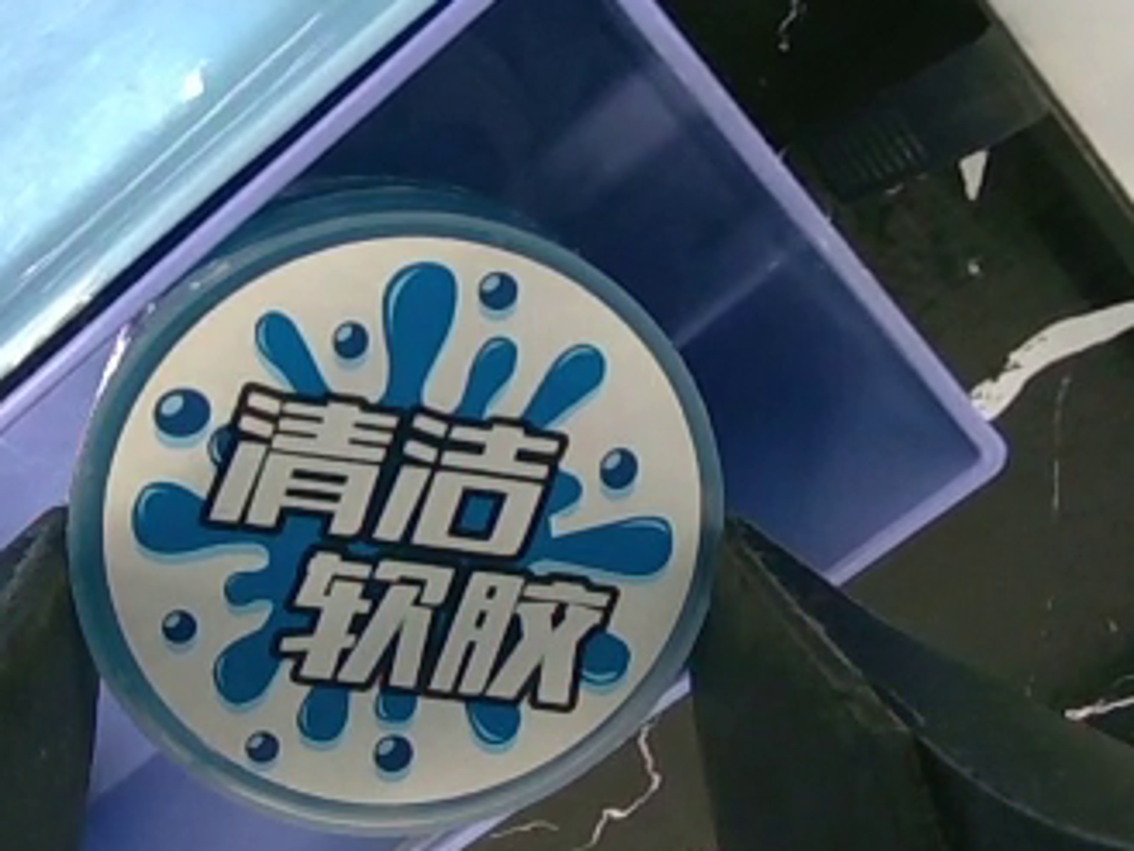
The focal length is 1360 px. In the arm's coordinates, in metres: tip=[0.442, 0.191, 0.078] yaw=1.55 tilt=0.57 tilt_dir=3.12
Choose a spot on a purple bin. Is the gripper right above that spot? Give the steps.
Purple bin: pixel (549, 94)
Spot straight below the gripper: (404, 541)
Gap right in the image ≈ 0.020 m
Gap up in the image ≈ 0.042 m
Image right, in the arm's axes = (cos(yaw), sin(yaw)) = (cos(1.55), sin(1.55)) = (0.021, 1.000)
Image up, in the arm's axes = (-sin(yaw), cos(yaw)) = (-1.000, 0.021)
Move = gap right * image right + gap up * image up = 0.020 * (0.021, 1.000) + 0.042 * (-1.000, 0.021) = (-0.042, 0.021) m
Goal = tip + move = (0.442, 0.191) + (-0.042, 0.021) = (0.400, 0.212) m
Length of the move = sqrt((-0.042)^2 + 0.021^2) = 0.047 m
Lined up (within 0.02 m)? 0.047 >= 0.02, so no
